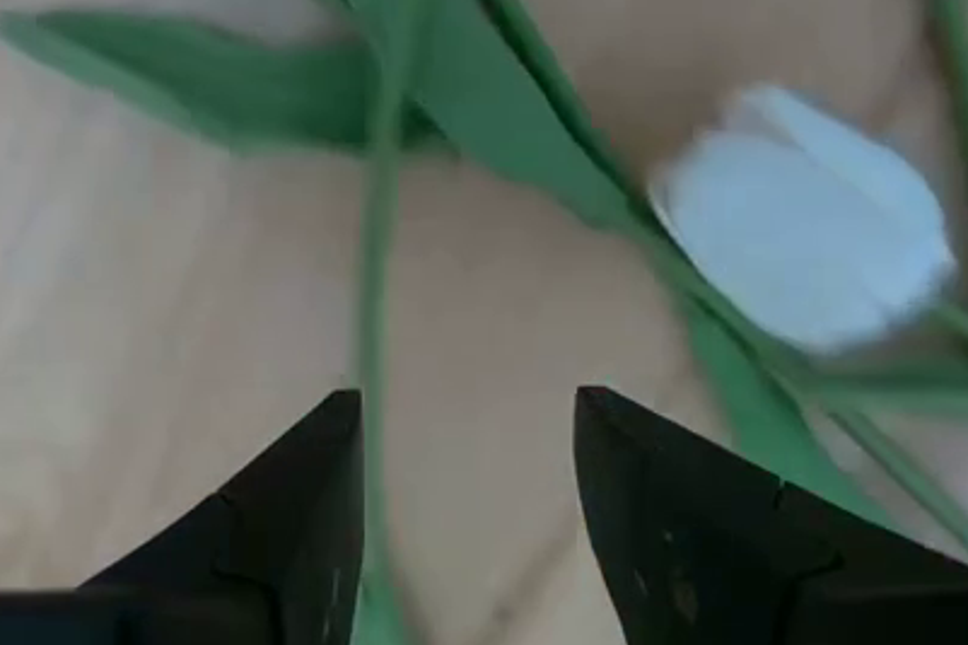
In the camera image, which way should you move to go from the white tulip at pixel (807, 245) toward the green stem at pixel (377, 293), right or left?
=> left
If the two objects switched spots, which would shift left in the camera's view, the white tulip at pixel (807, 245) or the green stem at pixel (377, 293)?
=> the white tulip
